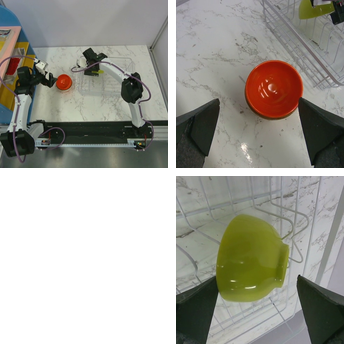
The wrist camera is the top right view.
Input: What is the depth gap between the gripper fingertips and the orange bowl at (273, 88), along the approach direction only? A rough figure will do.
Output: 0.10 m.
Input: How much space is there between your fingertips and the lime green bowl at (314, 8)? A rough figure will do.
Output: I'd put it at 0.30 m.
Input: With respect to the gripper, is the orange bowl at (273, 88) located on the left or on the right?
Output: The answer is right.
